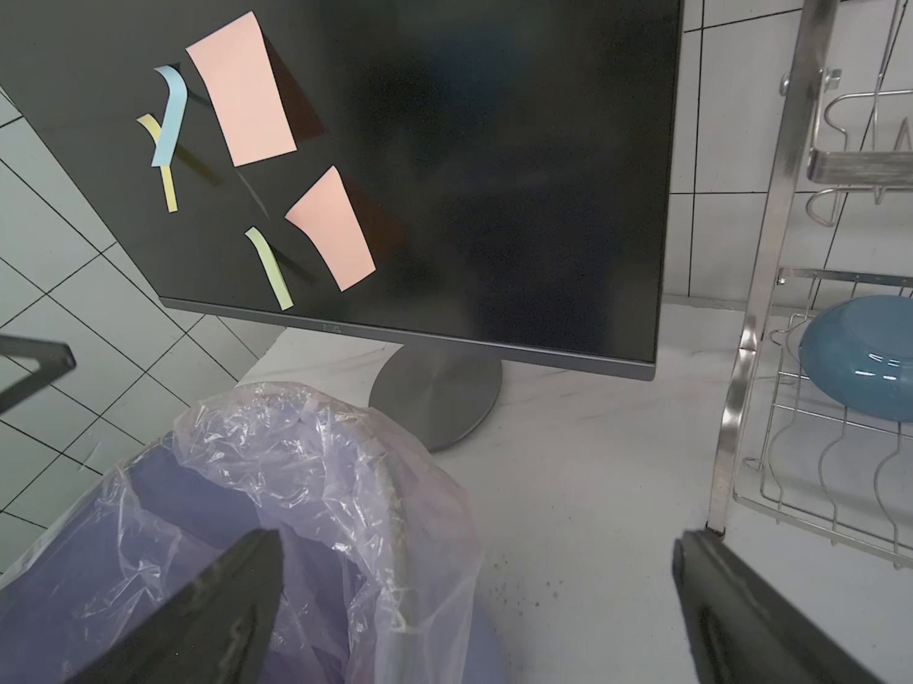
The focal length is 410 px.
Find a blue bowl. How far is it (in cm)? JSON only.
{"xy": [891, 365], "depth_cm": 33.1}
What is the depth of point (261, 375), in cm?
74.7
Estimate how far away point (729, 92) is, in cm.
40.0
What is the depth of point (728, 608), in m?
0.076
